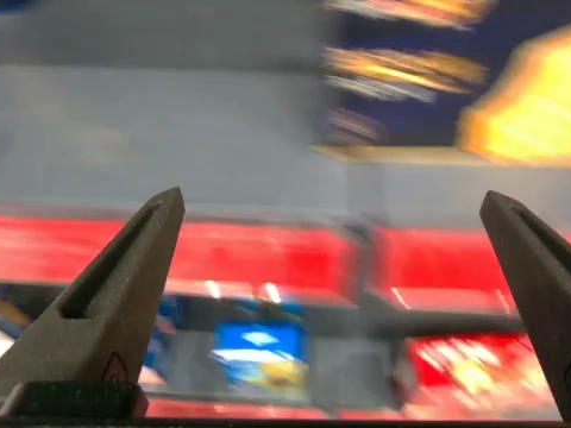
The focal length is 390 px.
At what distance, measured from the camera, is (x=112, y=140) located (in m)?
0.254

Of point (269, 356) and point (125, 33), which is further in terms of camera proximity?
point (269, 356)

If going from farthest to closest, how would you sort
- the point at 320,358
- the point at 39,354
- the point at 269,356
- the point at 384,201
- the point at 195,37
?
the point at 320,358
the point at 269,356
the point at 195,37
the point at 384,201
the point at 39,354

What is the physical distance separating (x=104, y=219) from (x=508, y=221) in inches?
7.75

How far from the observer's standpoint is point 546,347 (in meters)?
0.086

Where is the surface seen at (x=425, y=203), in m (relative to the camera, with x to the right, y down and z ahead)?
(0.077, -0.006, 0.210)

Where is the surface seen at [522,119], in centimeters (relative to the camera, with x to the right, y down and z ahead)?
(13.3, -5.3, 20.9)

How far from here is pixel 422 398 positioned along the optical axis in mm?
404

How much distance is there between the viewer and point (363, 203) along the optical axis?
0.214m

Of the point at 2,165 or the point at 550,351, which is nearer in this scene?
the point at 550,351

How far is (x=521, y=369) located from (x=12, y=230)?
1.602ft

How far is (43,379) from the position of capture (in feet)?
0.215

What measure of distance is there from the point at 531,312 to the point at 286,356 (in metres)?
0.349

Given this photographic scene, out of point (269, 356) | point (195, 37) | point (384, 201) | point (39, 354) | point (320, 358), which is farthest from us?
point (320, 358)

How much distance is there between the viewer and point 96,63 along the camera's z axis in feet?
1.008

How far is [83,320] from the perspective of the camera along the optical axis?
0.251ft

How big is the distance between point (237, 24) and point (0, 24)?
0.202 metres

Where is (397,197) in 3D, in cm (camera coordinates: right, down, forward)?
(6.3, -0.9, 21.4)

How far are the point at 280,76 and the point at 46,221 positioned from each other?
0.584ft

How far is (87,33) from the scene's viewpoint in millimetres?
334

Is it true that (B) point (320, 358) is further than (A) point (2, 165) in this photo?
Yes

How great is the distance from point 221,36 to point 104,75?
0.322 ft

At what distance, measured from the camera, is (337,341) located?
20.57 inches
